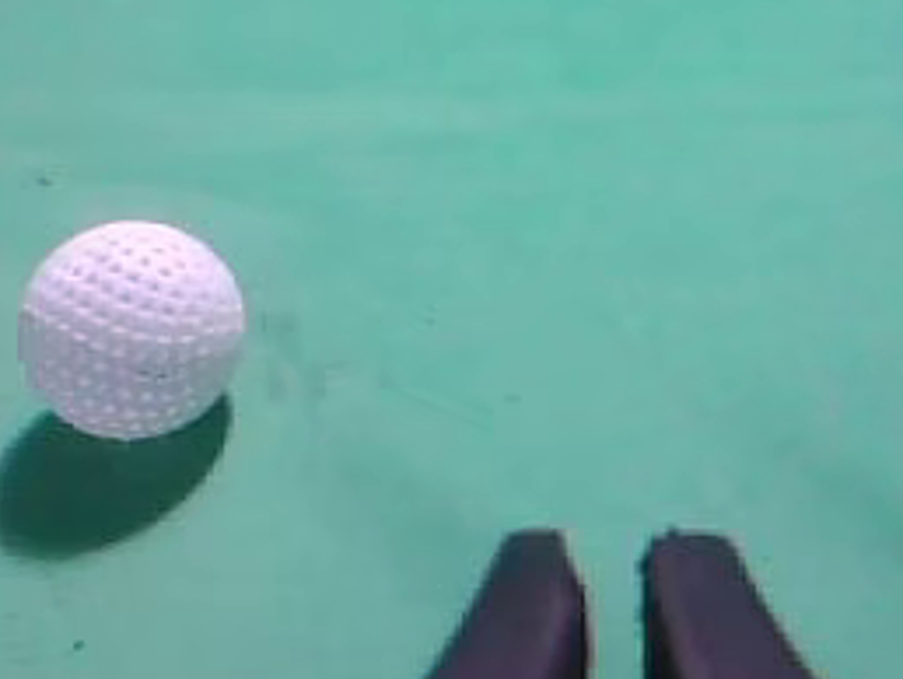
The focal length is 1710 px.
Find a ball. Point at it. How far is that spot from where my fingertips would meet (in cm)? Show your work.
Where the fingertips would meet: pixel (597, 517), depth ≈ 12.1 cm
Ball: pixel (134, 316), depth ≈ 30.1 cm
Forward = object depth - fingertip depth = 30.1 - 12.1 = 18.0 cm
Right of the fingertips ≈ -8.3 cm
Down from the fingertips ≈ 0.3 cm
Straight-line distance = √(forward² + right² + down²) = √(18.0² + (-8.3)² + 0.3²) = 19.8 cm
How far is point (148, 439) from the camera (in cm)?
32.5
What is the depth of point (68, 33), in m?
0.44
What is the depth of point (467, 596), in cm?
28.7
